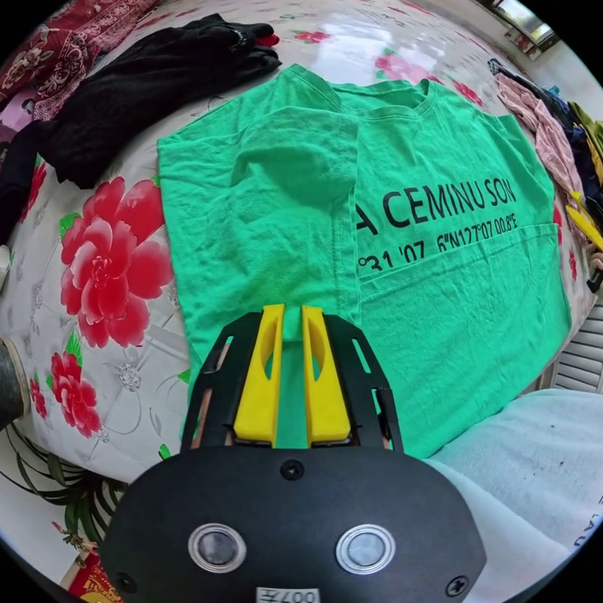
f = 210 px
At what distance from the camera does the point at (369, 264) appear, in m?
The distance between the lens and the point at (369, 264) is 0.205 meters.
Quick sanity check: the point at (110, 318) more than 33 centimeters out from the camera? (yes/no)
No
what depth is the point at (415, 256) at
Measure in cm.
The point at (415, 256) is at a depth of 20.9 centimeters.
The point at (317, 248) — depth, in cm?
The point at (317, 248) appears at a camera distance of 19.6 centimeters.
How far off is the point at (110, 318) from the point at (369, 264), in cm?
The point at (369, 264) and the point at (110, 318) sit about 30.3 centimeters from each other.
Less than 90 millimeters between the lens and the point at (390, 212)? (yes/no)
No
